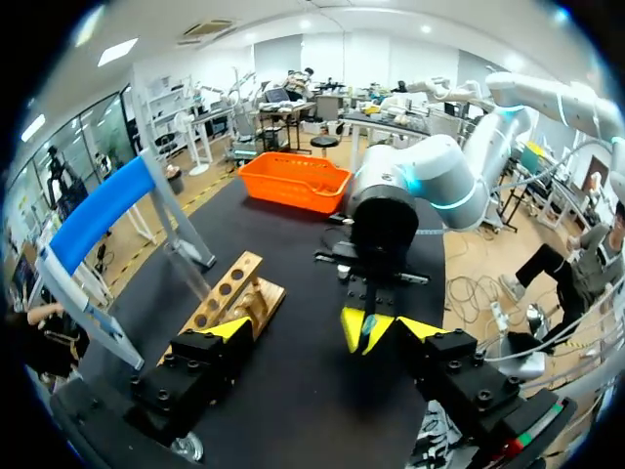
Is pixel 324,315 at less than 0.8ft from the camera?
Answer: no
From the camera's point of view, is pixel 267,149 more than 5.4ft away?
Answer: yes
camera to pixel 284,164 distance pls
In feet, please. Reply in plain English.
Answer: 2.0ft.
